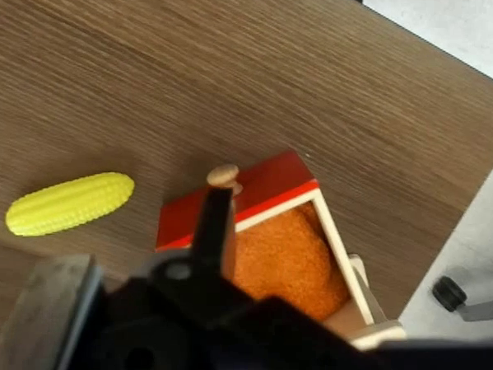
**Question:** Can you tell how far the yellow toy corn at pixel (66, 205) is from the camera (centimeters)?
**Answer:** 44 cm

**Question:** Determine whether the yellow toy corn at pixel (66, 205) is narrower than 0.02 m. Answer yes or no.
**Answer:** no

